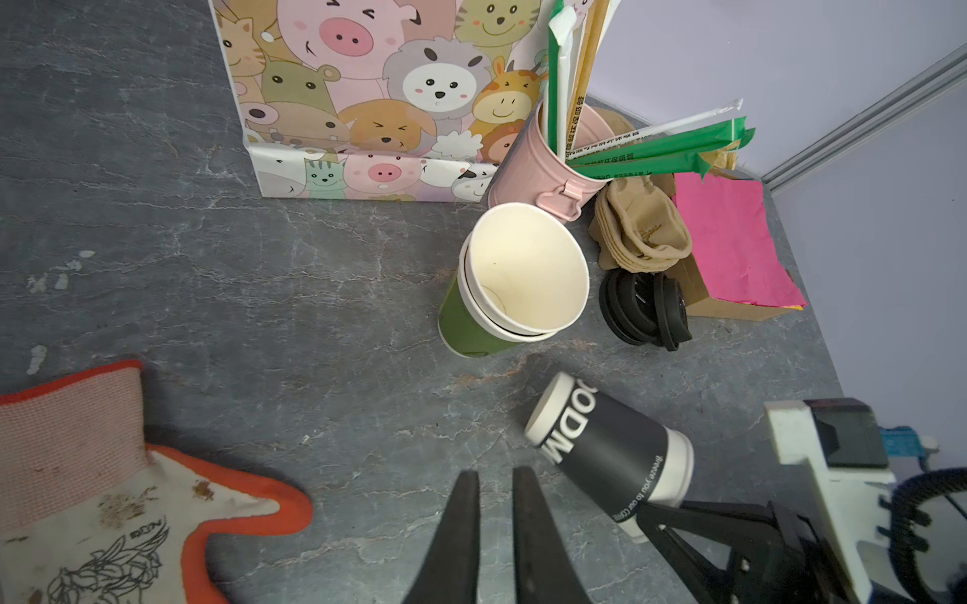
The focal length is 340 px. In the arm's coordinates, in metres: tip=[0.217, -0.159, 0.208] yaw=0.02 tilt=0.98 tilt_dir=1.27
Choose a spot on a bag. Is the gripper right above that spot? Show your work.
Bag: at (388, 95)
Spot straight below the gripper: (380, 475)
Offset right in the picture ≈ -0.041 m, after correcting for the viewing angle (in raw pixels, the point is right of the landing spot)
Offset up in the picture ≈ 0.216 m
Picture right, in the arm's axes = (cos(yaw), sin(yaw)) = (cos(0.02), sin(0.02)) = (1.000, 0.020)
Picture up, in the arm's axes = (-sin(yaw), cos(yaw)) = (-0.020, 1.000)
Move = offset right * picture right + offset up * picture up = -0.041 * (1.000, 0.020) + 0.216 * (-0.020, 1.000) = (-0.045, 0.215) m
Goal = tip + move = (0.217, -0.159) + (-0.045, 0.215) = (0.172, 0.056) m
Distance to move = sqrt((-0.045)^2 + 0.215^2) = 0.220 m
Lined up (within 0.02 m)? 0.220 >= 0.02, so no
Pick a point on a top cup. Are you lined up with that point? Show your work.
Top cup: at (525, 256)
Spot straight below the gripper: (380, 475)
Offset right in the picture ≈ 0.082 m
Offset up in the picture ≈ 0.149 m
Picture right, in the arm's axes = (cos(yaw), sin(yaw)) = (cos(0.02), sin(0.02)) = (1.000, 0.020)
Picture up, in the arm's axes = (-sin(yaw), cos(yaw)) = (-0.020, 1.000)
Move = offset right * picture right + offset up * picture up = 0.082 * (1.000, 0.020) + 0.149 * (-0.020, 1.000) = (0.079, 0.151) m
Goal = tip + move = (0.217, -0.159) + (0.079, 0.151) = (0.296, -0.008) m
Distance to move = sqrt(0.079^2 + 0.151^2) = 0.170 m
Lined up (within 0.02 m)? 0.170 >= 0.02, so no
